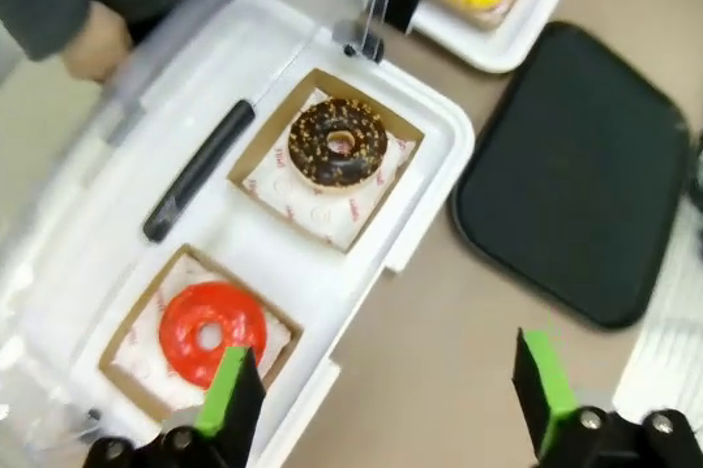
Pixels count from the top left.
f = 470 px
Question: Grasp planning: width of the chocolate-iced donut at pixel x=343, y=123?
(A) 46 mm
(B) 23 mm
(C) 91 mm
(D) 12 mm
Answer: C

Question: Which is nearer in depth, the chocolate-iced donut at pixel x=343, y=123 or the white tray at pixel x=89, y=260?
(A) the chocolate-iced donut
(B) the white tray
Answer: B

